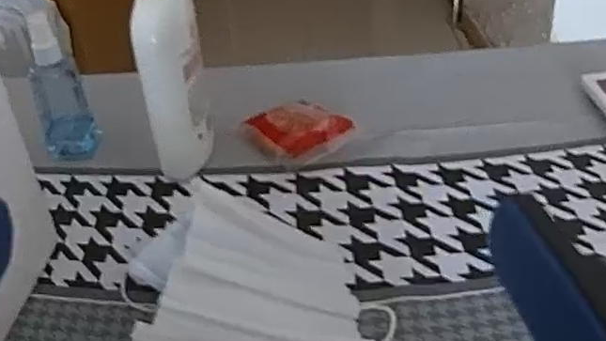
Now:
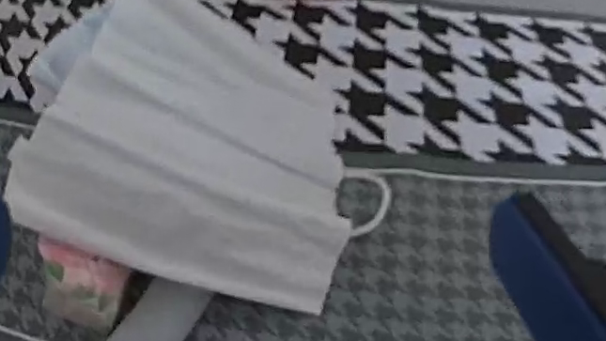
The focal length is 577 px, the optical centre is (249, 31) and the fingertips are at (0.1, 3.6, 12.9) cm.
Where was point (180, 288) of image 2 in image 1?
out of view
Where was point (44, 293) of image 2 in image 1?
out of view
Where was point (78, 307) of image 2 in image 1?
out of view
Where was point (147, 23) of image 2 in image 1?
[219, 231]
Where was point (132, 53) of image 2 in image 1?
[213, 253]
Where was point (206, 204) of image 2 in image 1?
out of view
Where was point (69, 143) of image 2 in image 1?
[183, 323]
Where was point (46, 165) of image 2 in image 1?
out of view
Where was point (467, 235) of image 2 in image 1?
[455, 335]
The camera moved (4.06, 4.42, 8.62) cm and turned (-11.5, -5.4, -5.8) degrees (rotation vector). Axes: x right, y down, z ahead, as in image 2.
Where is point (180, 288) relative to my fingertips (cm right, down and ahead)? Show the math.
Match in image 1: out of view, so can't triangulate
Depth ≈ 19.0 cm
Right of the camera ≈ -2.4 cm
Down from the camera ≈ 9.2 cm
Offset = (right, down, depth) - fingertips = (-2.4, 9.2, 19.0) - (0.1, 3.6, 12.9) = (-2.5, 5.6, 6.1) cm
Between the fingers? no
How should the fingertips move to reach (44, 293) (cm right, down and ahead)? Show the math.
Match in image 1: out of view, so can't triangulate
Depth ≈ 17.9 cm
Right of the camera ≈ -7.2 cm
Down from the camera ≈ 9.2 cm
Offset = (right, down, depth) - fingertips = (-7.2, 9.2, 17.9) - (0.1, 3.6, 12.9) = (-7.3, 5.6, 5.0) cm
Between the fingers? no
